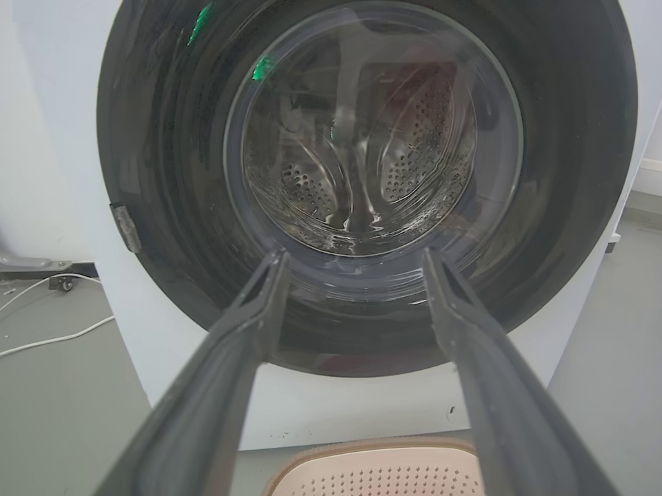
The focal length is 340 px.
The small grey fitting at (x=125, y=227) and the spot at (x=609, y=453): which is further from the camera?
The spot at (x=609, y=453)
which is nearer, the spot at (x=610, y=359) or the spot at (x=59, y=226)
The spot at (x=610, y=359)
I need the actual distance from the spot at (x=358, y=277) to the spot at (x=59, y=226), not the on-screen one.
Approximately 0.982 m
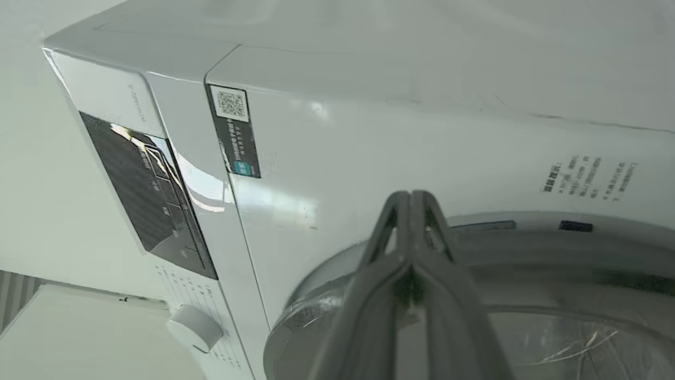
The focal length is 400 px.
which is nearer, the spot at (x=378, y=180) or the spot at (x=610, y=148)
The spot at (x=610, y=148)
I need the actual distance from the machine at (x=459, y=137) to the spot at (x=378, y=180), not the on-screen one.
Approximately 0.062 m
